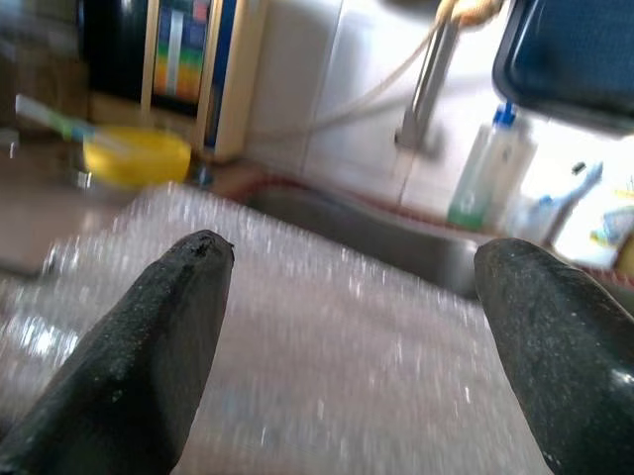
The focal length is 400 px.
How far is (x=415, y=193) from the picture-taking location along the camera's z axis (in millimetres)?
741

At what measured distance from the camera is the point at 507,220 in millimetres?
680

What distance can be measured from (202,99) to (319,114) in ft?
0.74

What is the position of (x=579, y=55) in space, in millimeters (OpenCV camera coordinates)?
(389, -261, 586)

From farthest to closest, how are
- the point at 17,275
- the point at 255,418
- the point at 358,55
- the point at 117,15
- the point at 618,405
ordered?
the point at 358,55 → the point at 117,15 → the point at 17,275 → the point at 255,418 → the point at 618,405

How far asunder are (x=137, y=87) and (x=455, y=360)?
0.57m

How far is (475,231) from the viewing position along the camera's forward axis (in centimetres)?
67.9

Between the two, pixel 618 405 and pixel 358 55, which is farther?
pixel 358 55

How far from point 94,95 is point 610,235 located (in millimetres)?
842

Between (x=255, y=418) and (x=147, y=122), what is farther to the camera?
(x=147, y=122)

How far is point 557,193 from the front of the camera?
2.070 feet

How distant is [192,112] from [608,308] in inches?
23.58

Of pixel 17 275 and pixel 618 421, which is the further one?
pixel 17 275

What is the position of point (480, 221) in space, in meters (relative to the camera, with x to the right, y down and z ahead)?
(0.283, -0.016, 0.685)

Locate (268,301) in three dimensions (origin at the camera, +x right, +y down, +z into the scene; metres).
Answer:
(-0.032, 0.046, 0.258)

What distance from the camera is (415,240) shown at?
663mm

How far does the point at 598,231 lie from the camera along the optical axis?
634mm

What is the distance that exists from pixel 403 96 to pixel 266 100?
0.25 meters

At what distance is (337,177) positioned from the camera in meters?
0.75

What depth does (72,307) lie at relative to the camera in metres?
0.23

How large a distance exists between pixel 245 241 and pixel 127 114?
405mm

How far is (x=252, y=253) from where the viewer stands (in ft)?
1.02

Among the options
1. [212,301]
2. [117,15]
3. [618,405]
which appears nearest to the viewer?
[618,405]
